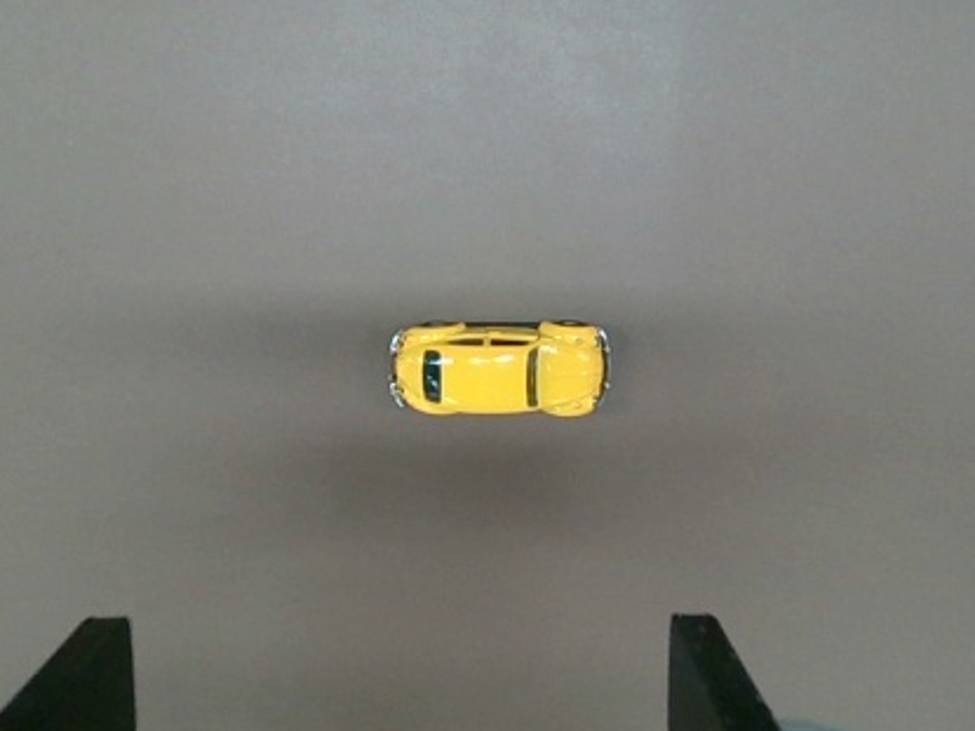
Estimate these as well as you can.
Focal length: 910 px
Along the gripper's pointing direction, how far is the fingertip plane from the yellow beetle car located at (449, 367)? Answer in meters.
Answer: 0.264
